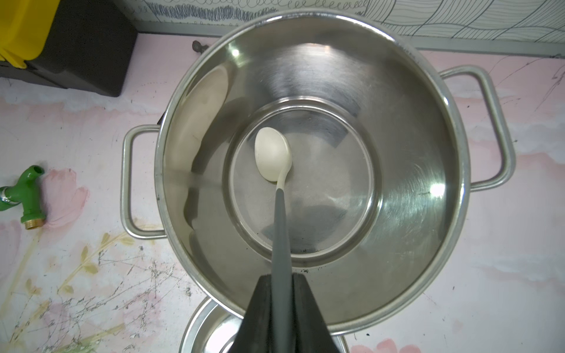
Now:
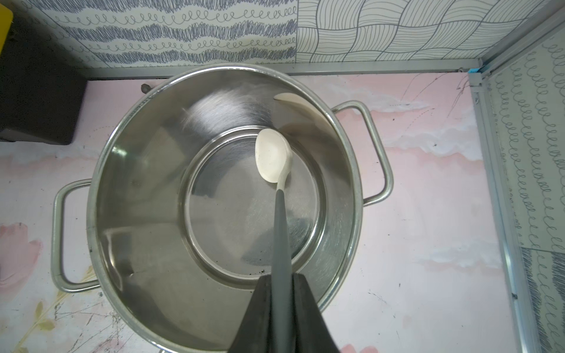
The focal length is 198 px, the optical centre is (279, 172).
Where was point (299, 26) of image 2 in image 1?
out of view
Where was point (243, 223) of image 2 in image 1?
[288, 199]
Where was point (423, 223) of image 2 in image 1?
[489, 225]
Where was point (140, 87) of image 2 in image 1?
[191, 44]
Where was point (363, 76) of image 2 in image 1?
[437, 54]
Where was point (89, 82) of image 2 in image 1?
[139, 35]
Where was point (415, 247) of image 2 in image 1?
[476, 251]
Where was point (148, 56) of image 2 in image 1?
[201, 11]
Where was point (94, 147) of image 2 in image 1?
[141, 102]
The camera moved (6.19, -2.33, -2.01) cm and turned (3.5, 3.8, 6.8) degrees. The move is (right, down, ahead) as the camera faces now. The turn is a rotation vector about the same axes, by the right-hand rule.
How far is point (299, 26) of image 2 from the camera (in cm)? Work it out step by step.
Same point in image 1: out of view, so can't triangulate
Depth by eye ≈ 34.2 cm
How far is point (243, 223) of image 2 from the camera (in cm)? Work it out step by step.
Same point in image 1: (288, 199)
Lens distortion: small
With the camera's turn undone = (288, 199) rotated by (-3.5, -3.8, -6.8) degrees = (279, 211)
Parallax in x = 279 − 243 = 36 px
Pixels from centre = 279 − 279 = 0 px
Depth = (focal length × move right − pixels from centre × move ahead) / parallax = (198 × 6.19 − 0 × (-2.01)) / 36 = (1225.62 − 0) / 36 = 1225.62 / 36 = 34.0 cm
